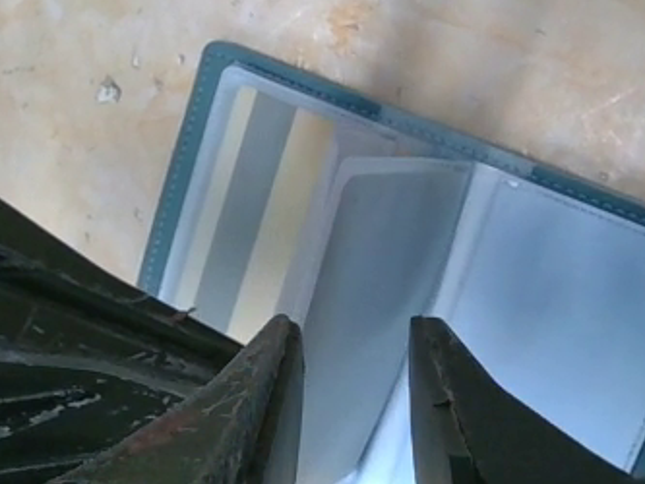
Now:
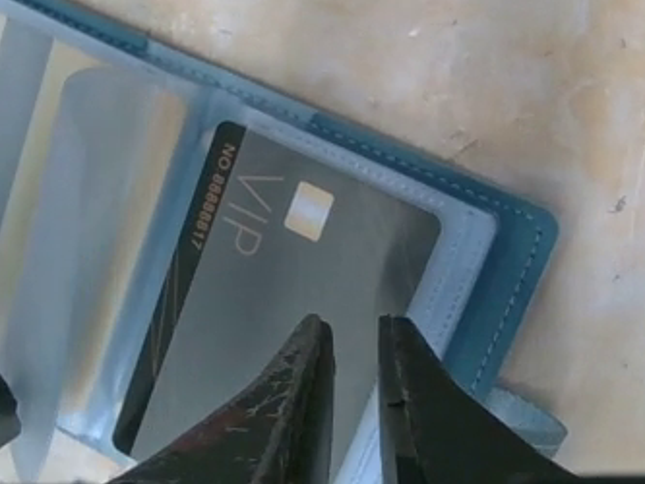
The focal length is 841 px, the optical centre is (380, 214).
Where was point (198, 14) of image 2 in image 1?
[448, 78]
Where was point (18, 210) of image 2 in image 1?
[262, 233]
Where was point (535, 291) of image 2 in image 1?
out of view
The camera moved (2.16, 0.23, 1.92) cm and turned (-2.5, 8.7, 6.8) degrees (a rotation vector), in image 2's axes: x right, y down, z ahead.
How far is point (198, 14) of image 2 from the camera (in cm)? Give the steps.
Same point in image 1: (448, 78)
Lens distortion: small
Without the rotation = (448, 78) rotated by (2.5, -8.7, -6.8) degrees = (301, 40)
Disparity in x = 301 - 198 = 103 px
Pixels from centre = 301 - 380 = -79 px
Depth = (focal length * move right - pixels from centre * move ahead) / disparity = (841 * 2.16 - (-79) * 1.92) / 103 = (1816.56 - (-151.68)) / 103 = 1968.24 / 103 = 19.1 cm
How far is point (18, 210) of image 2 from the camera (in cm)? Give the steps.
Same point in image 1: (262, 233)
Lens distortion: small
Without the rotation = (262, 233) rotated by (2.5, -8.7, -6.8) degrees = (129, 218)
Disparity in x = 129 - 18 = 111 px
Pixels from centre = 129 - 380 = -251 px
Depth = (focal length * move right - pixels from centre * move ahead) / disparity = (841 * 2.16 - (-251) * 1.92) / 111 = (1816.56 - (-481.92)) / 111 = 2298.48 / 111 = 20.7 cm
